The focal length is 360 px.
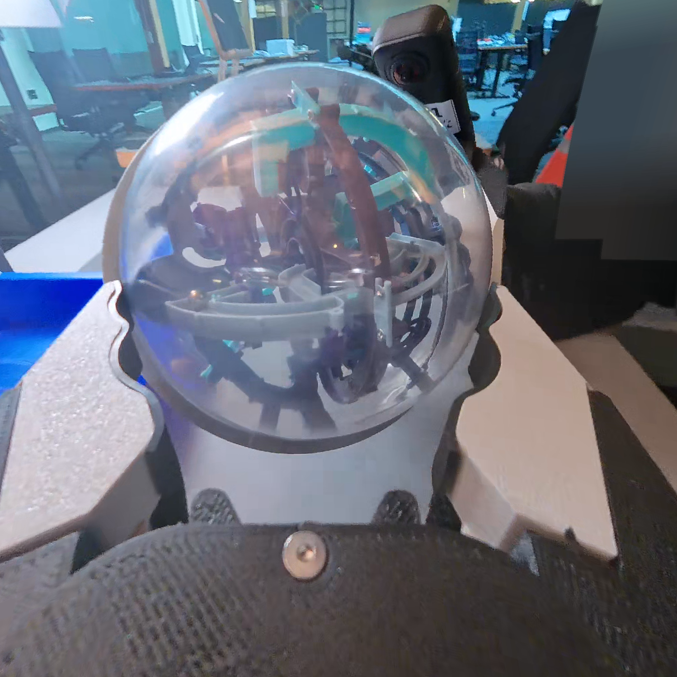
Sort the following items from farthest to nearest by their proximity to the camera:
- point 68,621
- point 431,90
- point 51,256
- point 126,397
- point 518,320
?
1. point 51,256
2. point 431,90
3. point 518,320
4. point 126,397
5. point 68,621

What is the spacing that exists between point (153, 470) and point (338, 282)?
0.075m

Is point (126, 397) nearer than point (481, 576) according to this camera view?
No

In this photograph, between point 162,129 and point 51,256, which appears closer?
point 162,129

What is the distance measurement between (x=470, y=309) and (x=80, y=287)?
380mm

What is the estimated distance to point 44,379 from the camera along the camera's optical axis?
3.09 inches

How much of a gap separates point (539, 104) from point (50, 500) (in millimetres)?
1366

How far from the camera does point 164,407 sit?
0.289m

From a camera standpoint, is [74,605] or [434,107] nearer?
[74,605]

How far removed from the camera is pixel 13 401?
0.239 feet

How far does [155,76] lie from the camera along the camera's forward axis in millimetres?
3081

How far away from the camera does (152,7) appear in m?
3.916

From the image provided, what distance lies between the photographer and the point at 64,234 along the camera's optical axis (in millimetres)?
535

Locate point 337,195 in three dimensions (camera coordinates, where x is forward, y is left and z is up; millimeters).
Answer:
(118, 0, 48)

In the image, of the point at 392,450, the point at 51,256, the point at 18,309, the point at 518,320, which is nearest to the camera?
the point at 518,320

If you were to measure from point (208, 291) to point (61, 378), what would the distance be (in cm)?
4.8

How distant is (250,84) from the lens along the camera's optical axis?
0.115 meters

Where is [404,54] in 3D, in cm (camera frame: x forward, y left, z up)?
(20.6, -3.9, 17.0)

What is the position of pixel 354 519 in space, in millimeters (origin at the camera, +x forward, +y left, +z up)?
(233, -9, -108)

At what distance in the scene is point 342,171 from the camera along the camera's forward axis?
11.8 cm

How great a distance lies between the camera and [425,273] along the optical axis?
126 millimetres

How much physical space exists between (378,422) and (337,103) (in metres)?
0.112

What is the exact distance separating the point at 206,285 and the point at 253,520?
0.562ft
